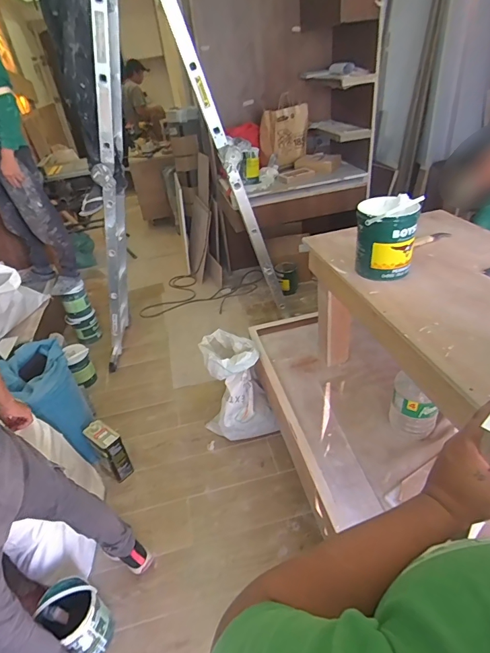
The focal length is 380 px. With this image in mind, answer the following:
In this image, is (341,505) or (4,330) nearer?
(341,505)

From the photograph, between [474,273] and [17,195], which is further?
[17,195]

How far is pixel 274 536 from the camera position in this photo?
145.3 cm

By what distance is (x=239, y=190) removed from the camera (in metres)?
1.951

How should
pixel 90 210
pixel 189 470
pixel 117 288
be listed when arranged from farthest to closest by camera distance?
pixel 117 288 → pixel 90 210 → pixel 189 470

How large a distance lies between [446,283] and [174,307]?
2065mm

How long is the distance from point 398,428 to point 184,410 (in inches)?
43.72

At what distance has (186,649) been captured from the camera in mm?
1195

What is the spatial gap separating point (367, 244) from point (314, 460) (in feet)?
2.307

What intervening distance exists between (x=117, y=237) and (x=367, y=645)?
207.0 centimetres

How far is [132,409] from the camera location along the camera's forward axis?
2.024 m

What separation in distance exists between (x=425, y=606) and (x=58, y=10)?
87.82 inches

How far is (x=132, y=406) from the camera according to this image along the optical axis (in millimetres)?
2037

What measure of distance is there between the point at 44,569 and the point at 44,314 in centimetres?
141.9

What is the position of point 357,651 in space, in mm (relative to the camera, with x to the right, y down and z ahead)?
(53, 152, 178)

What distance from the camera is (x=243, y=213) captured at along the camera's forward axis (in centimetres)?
205.1

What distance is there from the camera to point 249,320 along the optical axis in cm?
258.9

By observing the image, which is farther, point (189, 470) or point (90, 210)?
point (90, 210)

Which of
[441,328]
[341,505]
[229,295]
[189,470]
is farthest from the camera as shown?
[229,295]

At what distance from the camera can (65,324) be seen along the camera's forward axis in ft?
7.898

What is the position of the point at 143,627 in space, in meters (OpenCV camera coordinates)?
(-0.331, 0.978, 1.240)

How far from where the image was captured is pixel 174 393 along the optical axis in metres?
2.072

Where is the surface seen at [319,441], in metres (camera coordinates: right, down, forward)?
(0.258, 0.399, 1.326)
